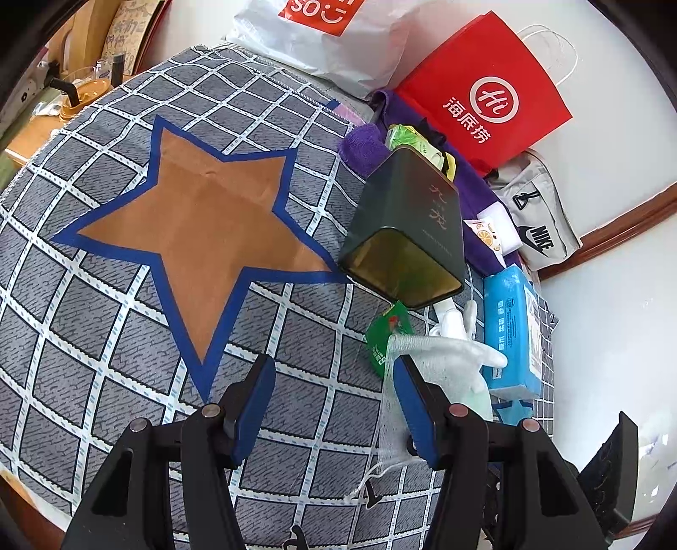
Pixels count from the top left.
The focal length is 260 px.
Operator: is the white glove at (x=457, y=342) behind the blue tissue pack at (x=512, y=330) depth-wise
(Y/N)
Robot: N
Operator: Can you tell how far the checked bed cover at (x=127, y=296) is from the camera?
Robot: 10.6 cm
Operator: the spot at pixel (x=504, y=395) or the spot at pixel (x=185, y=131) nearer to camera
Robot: The spot at pixel (x=185, y=131)
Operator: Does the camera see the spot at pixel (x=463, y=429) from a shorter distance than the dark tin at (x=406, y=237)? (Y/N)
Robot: Y
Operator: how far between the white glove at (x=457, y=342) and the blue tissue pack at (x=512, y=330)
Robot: 12.8 cm
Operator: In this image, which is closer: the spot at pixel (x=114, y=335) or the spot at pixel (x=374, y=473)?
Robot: The spot at pixel (x=114, y=335)
